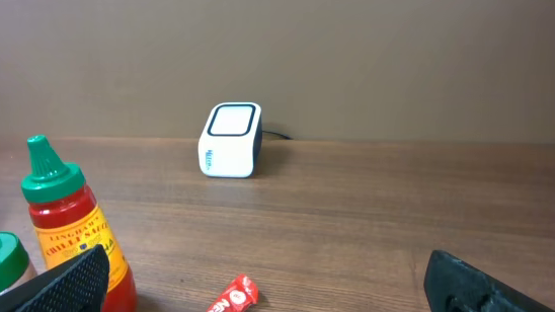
Between the bottle at pixel (74, 232) and the scanner at pixel (228, 140), the greater distance from the camera belongs to the scanner.
In this image, the depth of the sachet at pixel (222, 311) is roughly 11.3 inches.
The surface at (423, 16) appears at a camera distance of 20.4 inches.
Subtracting the depth of the surface at (72, 301) from that of the surface at (166, 16) gives 20.0 inches.
